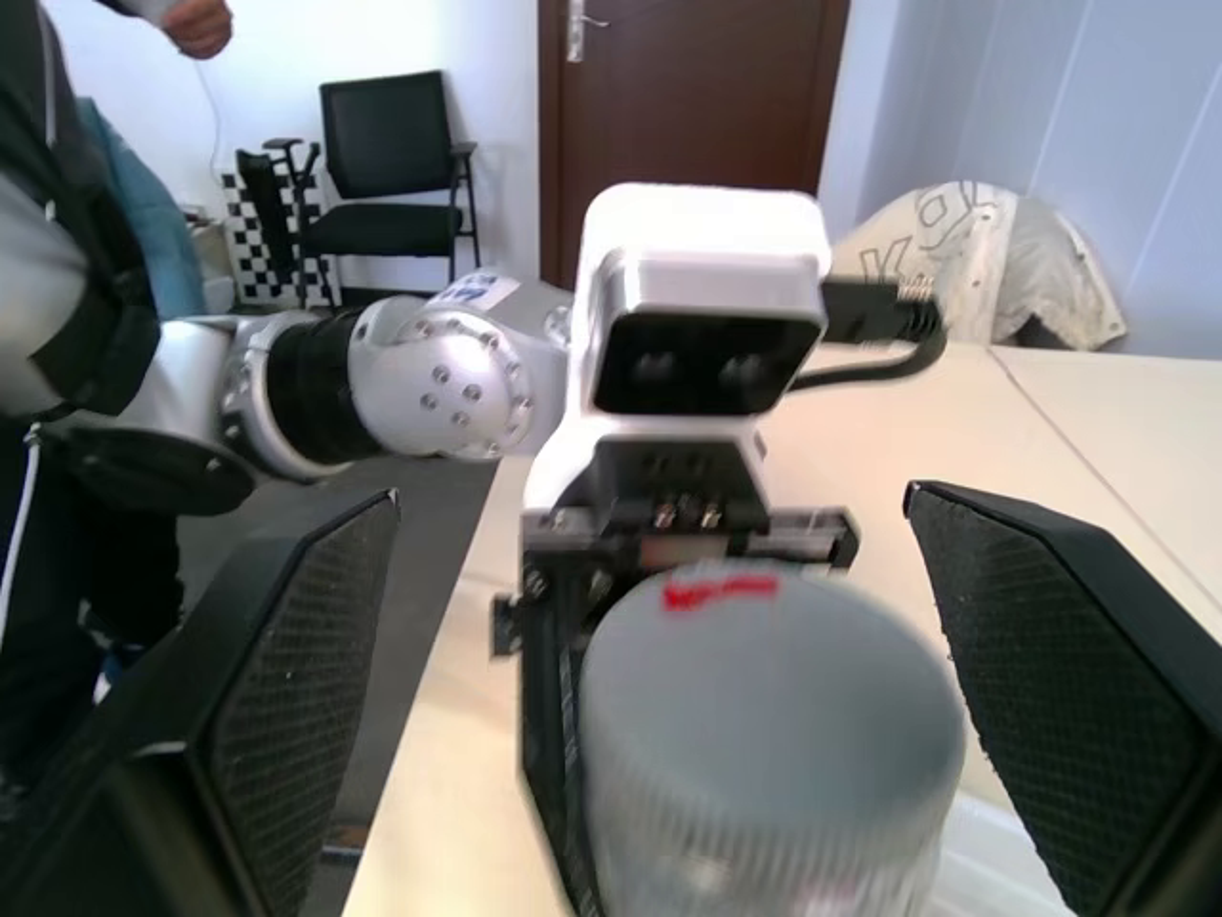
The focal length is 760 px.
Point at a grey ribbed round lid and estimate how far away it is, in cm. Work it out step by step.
Position in the image: (770, 717)
Endpoints: (581, 693), (961, 730)
Span in pixels = √((961 − 581)² + (730 − 693)²) = 382 px
Actual span ≈ 4.7 cm
Distance = focal length × actual span ÷ span in pixels = 760 × 4.7 ÷ 382 = 9.4 cm
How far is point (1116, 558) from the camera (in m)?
0.072
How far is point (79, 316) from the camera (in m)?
0.255
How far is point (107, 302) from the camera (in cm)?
26.7
